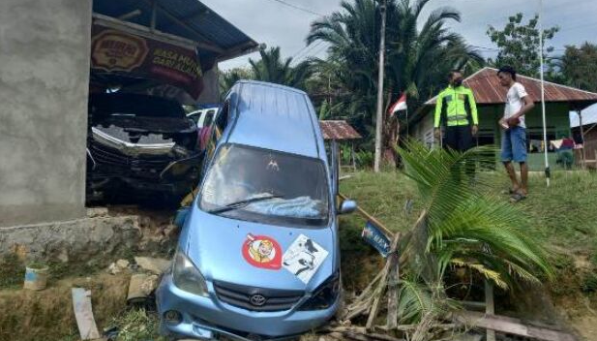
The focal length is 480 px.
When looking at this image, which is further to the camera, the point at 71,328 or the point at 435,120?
the point at 435,120

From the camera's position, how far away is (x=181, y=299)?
4.22 metres

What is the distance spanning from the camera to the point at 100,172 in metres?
6.87

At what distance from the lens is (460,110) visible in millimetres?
7399

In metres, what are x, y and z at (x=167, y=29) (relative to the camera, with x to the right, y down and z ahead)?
(-2.68, -2.89, 9.84)

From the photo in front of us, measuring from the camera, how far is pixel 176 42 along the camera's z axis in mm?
9161

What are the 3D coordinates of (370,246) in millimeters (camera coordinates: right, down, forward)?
(970, 1028, 6437)

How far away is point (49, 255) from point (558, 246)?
615 cm

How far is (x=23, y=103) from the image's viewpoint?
5614 millimetres

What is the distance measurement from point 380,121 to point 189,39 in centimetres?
1207

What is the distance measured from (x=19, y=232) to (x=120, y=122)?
2486 mm

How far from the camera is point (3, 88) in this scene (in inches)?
215

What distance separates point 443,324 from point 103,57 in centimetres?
701

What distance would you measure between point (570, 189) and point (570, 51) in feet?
106

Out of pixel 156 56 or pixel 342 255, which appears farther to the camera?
pixel 156 56

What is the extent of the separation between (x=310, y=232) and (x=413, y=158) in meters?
1.47

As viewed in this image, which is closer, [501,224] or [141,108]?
[501,224]

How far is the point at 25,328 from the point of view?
196 inches

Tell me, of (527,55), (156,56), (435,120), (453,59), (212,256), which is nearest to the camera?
(212,256)

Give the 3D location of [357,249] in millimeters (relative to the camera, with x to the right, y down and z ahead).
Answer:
(805, 1075, 6483)

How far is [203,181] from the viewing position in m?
5.37

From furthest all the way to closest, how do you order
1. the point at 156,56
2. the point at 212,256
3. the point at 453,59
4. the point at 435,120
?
1. the point at 453,59
2. the point at 156,56
3. the point at 435,120
4. the point at 212,256

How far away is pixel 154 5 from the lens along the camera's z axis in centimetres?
868
